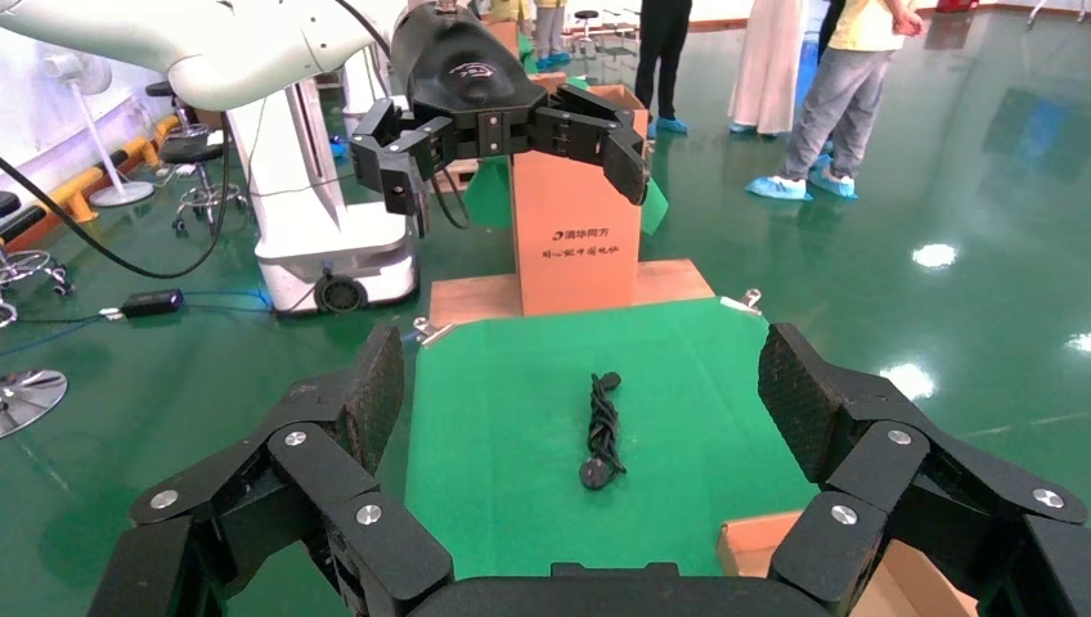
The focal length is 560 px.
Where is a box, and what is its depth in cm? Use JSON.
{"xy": [578, 221], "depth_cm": 177.6}
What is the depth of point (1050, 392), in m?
1.70
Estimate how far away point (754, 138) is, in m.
3.70
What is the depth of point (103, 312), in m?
2.30
